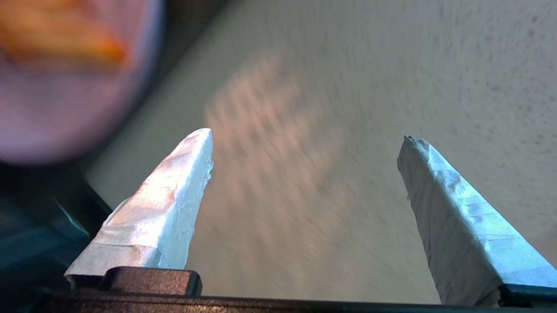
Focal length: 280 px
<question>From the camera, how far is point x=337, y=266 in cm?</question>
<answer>21.7</answer>
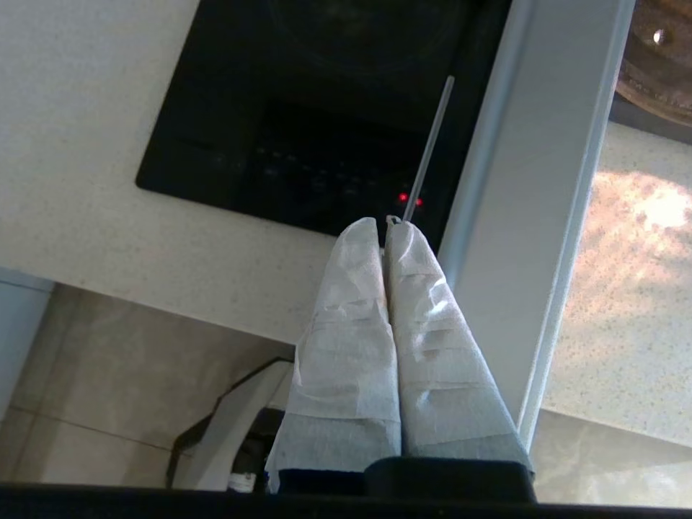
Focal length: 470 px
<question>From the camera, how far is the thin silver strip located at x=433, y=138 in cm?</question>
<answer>42.2</answer>
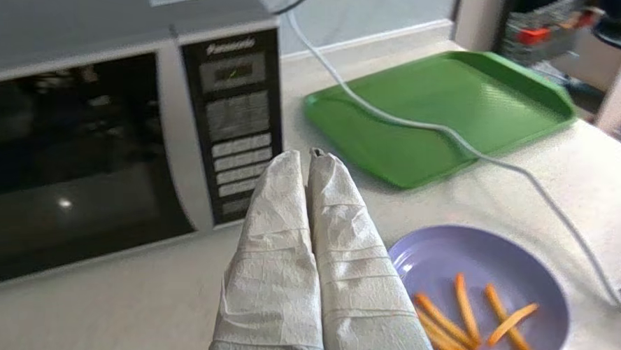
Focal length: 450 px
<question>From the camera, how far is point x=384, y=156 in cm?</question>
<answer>74.1</answer>
